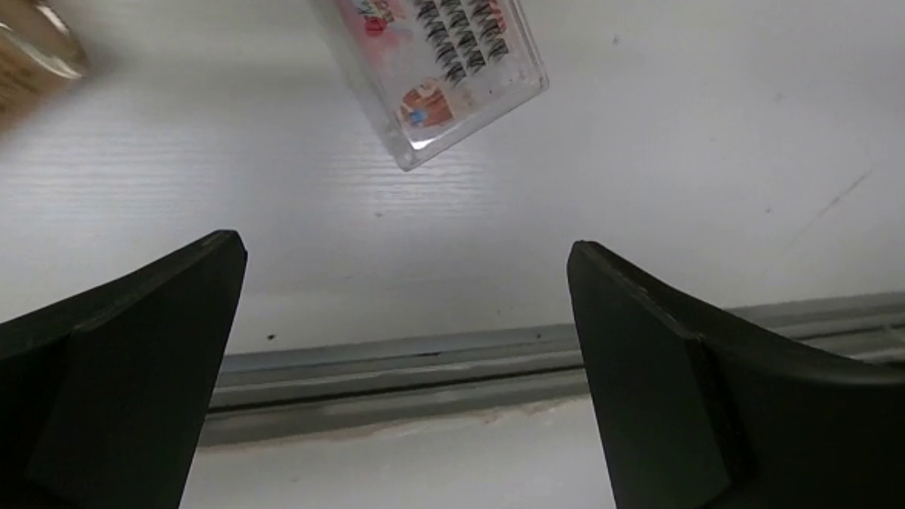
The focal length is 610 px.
How far is the fingertip position from the beige bottle at column 6, row 53 (inches)?
4 in
